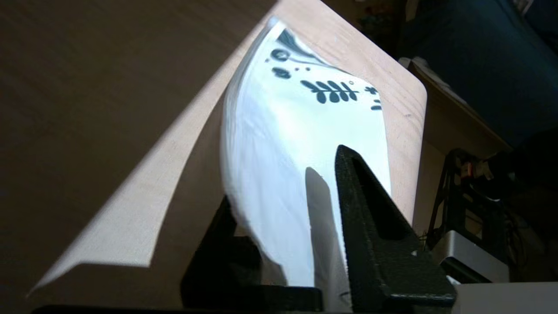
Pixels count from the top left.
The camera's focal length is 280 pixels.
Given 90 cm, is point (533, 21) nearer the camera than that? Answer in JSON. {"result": false}
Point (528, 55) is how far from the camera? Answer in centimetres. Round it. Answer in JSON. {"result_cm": 109}
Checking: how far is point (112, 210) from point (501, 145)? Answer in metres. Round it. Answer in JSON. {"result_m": 1.63}
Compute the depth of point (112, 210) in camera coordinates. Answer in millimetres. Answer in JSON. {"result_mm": 140}
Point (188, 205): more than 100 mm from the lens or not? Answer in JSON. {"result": true}
